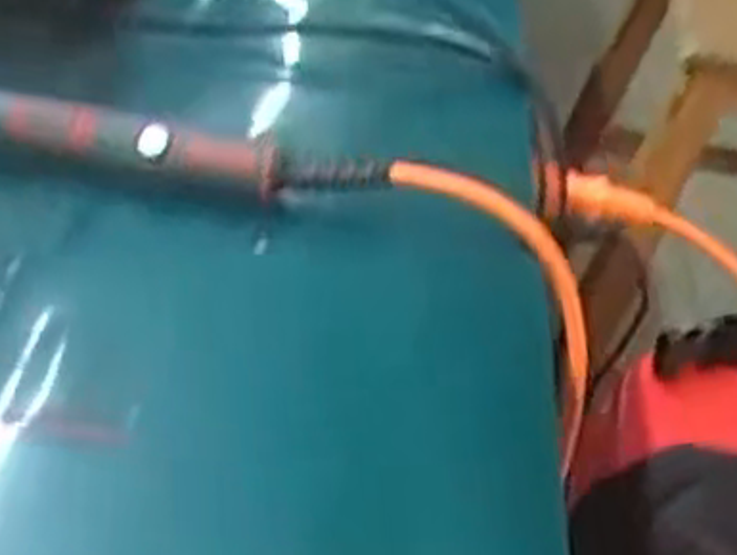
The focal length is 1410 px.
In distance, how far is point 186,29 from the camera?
0.499m

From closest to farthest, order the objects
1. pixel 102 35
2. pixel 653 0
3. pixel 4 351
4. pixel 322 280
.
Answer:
pixel 4 351, pixel 322 280, pixel 102 35, pixel 653 0

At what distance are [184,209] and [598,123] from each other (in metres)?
1.049

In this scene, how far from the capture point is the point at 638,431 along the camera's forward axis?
79.5cm

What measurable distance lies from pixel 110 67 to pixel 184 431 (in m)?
0.185

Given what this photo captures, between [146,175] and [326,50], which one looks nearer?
[146,175]

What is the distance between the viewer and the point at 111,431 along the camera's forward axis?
36.2 cm

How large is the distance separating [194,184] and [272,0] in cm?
14.1

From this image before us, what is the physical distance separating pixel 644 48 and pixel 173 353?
104.4cm

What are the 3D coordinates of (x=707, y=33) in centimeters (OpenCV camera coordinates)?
(31.9, -23.0, 134.6)

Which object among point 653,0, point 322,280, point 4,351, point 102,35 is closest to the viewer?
point 4,351

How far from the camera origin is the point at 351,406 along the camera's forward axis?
0.401 m

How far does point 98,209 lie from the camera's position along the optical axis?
41.9cm

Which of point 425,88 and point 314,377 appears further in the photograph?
point 425,88

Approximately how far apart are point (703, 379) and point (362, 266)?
0.414 meters

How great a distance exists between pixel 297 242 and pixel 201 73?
0.108m

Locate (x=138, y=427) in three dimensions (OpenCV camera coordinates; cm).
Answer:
(-5.9, 3.9, 36.3)

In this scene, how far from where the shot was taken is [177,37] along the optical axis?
498 millimetres

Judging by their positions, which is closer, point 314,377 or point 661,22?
point 314,377

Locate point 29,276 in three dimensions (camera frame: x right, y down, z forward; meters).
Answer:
(-0.095, 0.000, 0.392)

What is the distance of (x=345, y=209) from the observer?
441mm

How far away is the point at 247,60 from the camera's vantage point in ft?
1.669
